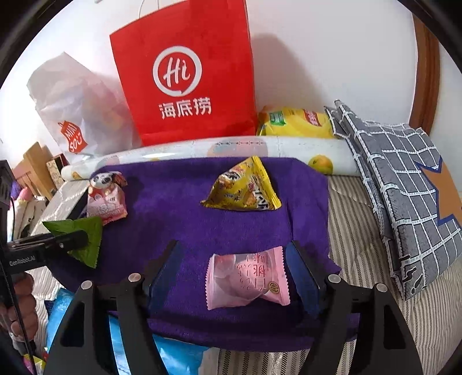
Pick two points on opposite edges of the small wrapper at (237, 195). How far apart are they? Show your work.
Physical size ≈ 7.4 cm
Edge pixels: (212, 207), (269, 180)
Size in the image = sqrt((269 - 212)^2 + (207 - 180)^2) = 63 px
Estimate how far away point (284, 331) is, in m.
0.10
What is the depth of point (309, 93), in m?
0.31
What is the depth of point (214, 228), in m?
0.19
